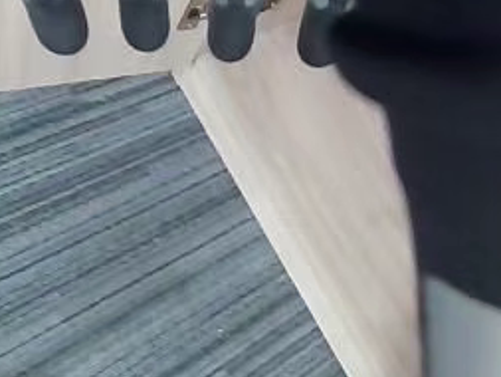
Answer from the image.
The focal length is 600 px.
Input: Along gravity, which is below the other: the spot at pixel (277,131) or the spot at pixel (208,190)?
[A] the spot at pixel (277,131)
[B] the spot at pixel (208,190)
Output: [B] the spot at pixel (208,190)
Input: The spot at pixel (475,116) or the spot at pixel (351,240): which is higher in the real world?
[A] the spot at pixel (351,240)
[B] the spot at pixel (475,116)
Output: [B] the spot at pixel (475,116)
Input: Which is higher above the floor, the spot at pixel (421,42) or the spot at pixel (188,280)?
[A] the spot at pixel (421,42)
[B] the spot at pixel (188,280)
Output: [A] the spot at pixel (421,42)
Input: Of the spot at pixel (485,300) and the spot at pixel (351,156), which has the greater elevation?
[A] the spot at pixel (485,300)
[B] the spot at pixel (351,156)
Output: [A] the spot at pixel (485,300)
